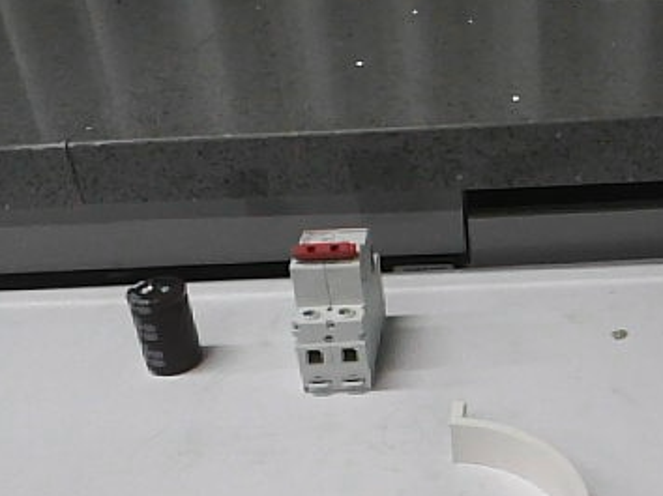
How wide must the gripper open to fit around the black cylinder @ (160, 311) in centimeters?

2.8cm

From the image, estimate how long the black cylinder @ (160, 311) really is. (in centimeters)

5.3cm

